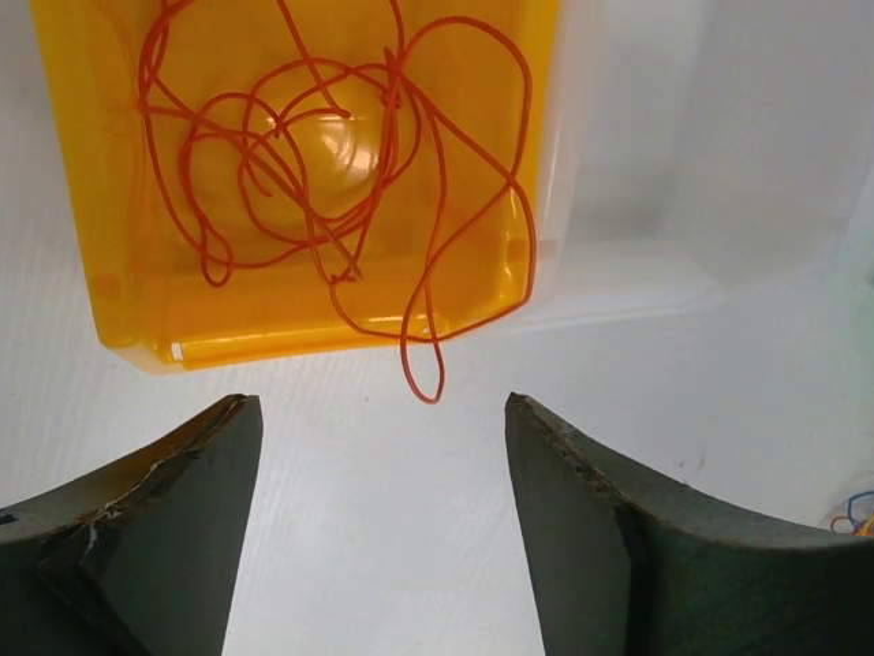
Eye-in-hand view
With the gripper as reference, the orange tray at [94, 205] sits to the left.
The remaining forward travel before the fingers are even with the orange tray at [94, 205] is 3.2 cm.
